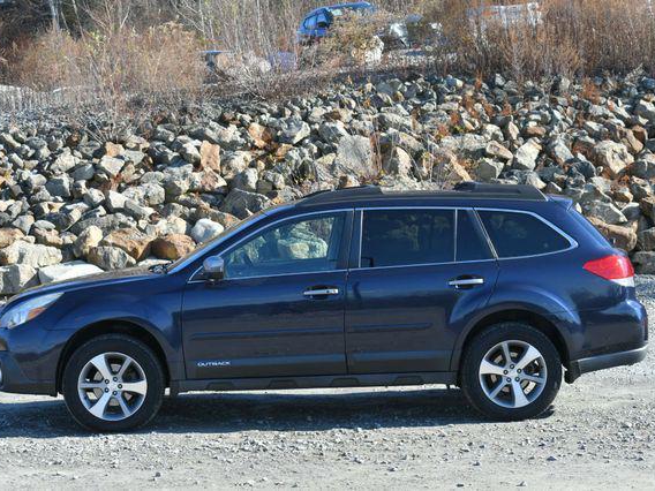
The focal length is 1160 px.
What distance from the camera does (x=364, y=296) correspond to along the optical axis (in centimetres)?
812

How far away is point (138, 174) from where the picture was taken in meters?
18.9

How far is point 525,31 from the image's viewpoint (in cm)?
2436

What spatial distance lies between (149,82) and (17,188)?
16.7 ft

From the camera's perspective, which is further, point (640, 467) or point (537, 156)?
point (537, 156)

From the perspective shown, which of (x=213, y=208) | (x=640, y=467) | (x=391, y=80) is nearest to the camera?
(x=640, y=467)

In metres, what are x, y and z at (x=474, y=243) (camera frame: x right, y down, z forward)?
(1.06, -0.01, 8.32)

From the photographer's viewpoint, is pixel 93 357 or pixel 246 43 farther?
pixel 246 43

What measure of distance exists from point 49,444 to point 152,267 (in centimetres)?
163

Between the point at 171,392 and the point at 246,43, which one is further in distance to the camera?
the point at 246,43

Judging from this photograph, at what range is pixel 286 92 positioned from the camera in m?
22.5

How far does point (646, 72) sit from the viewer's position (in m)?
24.6

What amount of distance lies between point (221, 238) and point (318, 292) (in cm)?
89

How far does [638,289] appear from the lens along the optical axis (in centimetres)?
1454

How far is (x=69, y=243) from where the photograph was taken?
641 inches

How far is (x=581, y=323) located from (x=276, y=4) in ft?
82.9

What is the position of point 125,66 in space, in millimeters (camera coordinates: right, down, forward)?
(-3985, -3531, 22723)

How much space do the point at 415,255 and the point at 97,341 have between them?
233cm

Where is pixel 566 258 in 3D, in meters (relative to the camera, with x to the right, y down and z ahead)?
(1.70, 0.09, 8.25)

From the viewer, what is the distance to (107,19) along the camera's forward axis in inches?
927

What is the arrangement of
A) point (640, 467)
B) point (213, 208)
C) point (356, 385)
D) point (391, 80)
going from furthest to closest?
1. point (391, 80)
2. point (213, 208)
3. point (356, 385)
4. point (640, 467)

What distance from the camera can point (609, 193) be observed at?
18770 mm

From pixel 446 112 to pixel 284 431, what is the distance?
47.7 ft
